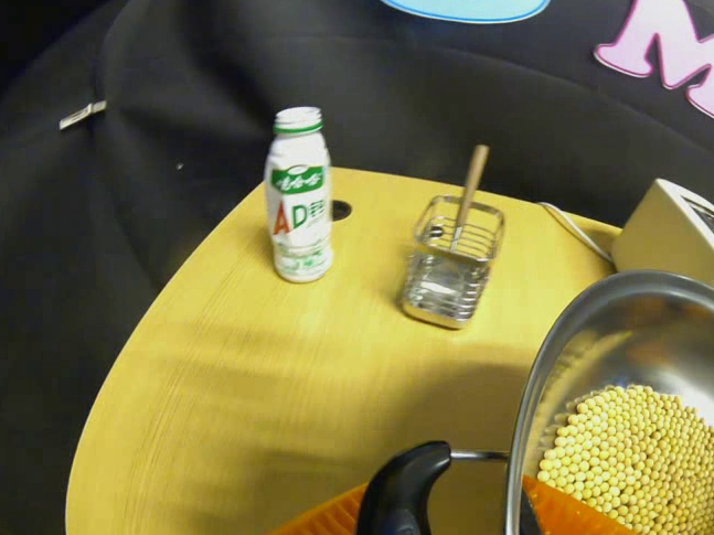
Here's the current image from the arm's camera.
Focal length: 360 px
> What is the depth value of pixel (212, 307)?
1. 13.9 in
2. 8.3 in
1
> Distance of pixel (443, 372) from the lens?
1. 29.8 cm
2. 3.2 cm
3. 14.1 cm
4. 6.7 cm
1
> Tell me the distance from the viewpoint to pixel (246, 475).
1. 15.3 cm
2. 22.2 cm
2
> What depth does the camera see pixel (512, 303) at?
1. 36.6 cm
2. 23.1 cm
1
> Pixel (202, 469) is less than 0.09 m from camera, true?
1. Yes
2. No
2
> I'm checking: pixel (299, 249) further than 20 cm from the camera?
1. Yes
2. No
1
